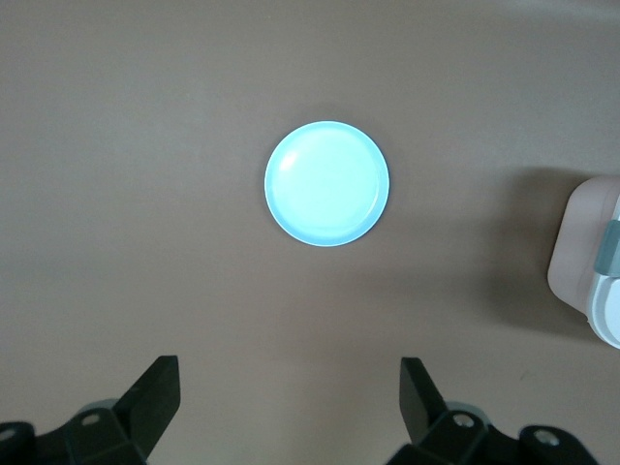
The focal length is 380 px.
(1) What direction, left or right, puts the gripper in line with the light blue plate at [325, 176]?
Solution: Right
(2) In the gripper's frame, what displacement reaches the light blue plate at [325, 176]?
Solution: Right 2.9 cm / up 11.7 cm / forward 42.2 cm
